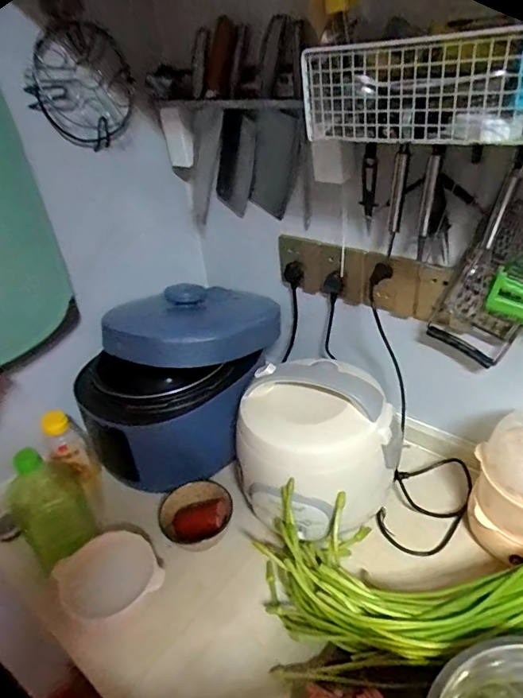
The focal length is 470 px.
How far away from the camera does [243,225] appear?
846mm

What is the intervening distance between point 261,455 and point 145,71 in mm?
591

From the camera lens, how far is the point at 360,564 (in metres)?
0.672

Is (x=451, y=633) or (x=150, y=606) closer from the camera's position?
(x=451, y=633)

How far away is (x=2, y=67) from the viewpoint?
57.1 centimetres

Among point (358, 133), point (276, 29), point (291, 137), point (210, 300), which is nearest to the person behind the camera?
point (358, 133)

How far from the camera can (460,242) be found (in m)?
0.625

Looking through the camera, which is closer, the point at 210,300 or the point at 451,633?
the point at 451,633

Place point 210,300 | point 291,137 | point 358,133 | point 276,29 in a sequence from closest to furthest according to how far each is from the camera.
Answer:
point 358,133 → point 276,29 → point 291,137 → point 210,300

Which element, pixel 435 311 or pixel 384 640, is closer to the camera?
pixel 384 640

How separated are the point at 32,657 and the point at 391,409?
93.1 centimetres

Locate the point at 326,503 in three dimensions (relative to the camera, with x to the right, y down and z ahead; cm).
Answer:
(8.5, 20.3, 62.5)

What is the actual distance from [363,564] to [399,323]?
361 millimetres

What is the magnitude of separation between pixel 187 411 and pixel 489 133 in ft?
1.766

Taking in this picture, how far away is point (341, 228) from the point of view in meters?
0.720

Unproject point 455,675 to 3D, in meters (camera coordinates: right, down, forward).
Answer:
(0.179, 0.301, 0.438)

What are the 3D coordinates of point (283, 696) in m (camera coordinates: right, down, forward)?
(0.026, 0.407, 0.556)

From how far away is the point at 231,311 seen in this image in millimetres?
846

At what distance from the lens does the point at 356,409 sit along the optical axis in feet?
2.073

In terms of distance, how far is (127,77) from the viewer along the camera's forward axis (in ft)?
2.262

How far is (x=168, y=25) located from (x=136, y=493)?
2.408ft

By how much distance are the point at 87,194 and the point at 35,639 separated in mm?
895

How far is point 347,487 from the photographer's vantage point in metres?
0.622
